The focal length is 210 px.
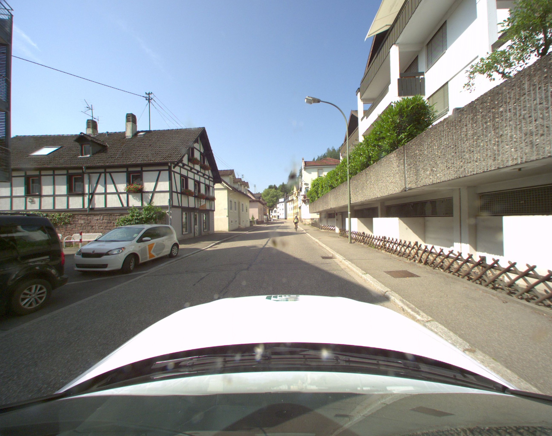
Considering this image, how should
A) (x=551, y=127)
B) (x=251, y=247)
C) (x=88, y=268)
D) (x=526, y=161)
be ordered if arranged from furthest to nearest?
1. (x=251, y=247)
2. (x=88, y=268)
3. (x=526, y=161)
4. (x=551, y=127)

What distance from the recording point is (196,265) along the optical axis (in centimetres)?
725

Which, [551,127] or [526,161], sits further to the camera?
[526,161]

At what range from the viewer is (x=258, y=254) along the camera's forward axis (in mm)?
8548

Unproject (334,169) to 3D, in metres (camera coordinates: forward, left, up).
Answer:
(14.54, -3.84, 3.30)

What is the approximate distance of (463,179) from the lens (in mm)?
4599

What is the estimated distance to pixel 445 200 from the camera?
685 centimetres

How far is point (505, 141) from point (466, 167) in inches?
29.3

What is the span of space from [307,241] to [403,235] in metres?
6.09

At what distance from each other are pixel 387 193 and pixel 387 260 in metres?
2.19

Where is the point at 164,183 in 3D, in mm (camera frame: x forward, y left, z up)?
(13805, 7682, 2187)

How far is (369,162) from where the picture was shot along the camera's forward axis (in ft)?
28.0

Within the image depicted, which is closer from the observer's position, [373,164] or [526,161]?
[526,161]

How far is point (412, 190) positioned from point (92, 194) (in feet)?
60.6

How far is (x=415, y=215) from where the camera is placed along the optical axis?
27.6 feet

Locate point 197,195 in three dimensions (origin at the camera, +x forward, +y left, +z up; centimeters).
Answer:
(1712, 679, 176)

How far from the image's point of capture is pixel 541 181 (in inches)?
164

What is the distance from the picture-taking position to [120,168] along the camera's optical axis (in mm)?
13820

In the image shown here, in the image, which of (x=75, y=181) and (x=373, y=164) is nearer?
(x=373, y=164)

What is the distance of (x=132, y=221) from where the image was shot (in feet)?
41.4

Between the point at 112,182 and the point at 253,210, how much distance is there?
3525cm

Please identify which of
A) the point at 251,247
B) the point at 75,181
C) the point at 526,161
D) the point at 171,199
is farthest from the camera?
the point at 75,181

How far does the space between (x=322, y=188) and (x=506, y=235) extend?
17207 mm
